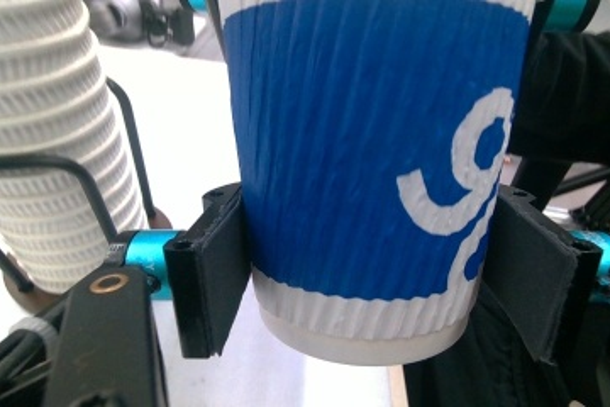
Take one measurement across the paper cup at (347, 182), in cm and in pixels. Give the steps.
Real size ~ 5.5 cm
Edge pixels: (243, 182), (497, 182)
Size in the image = 497 - 243 = 254 px
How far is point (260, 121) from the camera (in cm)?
7.2
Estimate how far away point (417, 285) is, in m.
0.08
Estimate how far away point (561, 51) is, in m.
0.30
